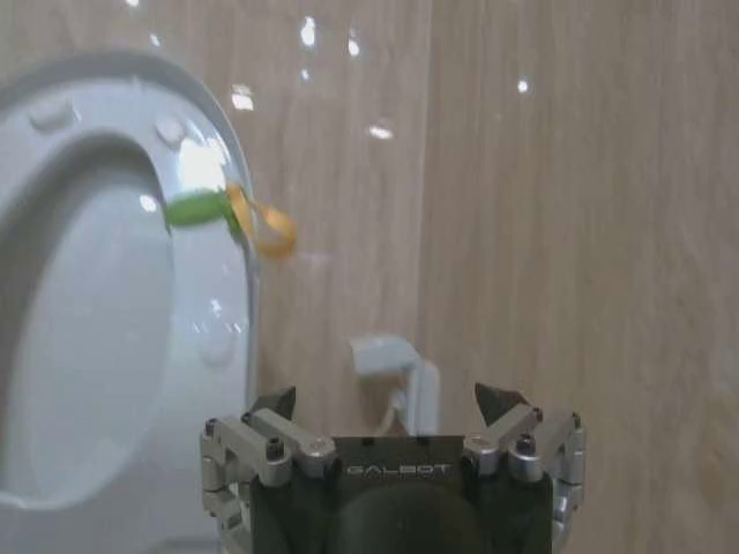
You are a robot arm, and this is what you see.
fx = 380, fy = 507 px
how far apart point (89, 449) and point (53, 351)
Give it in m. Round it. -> About 0.09 m
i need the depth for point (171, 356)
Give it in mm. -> About 367 mm
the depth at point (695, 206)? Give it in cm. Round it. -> About 23 cm
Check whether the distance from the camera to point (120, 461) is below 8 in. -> No
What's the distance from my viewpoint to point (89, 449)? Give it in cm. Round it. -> About 39 cm
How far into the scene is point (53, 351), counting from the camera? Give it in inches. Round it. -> About 16 in
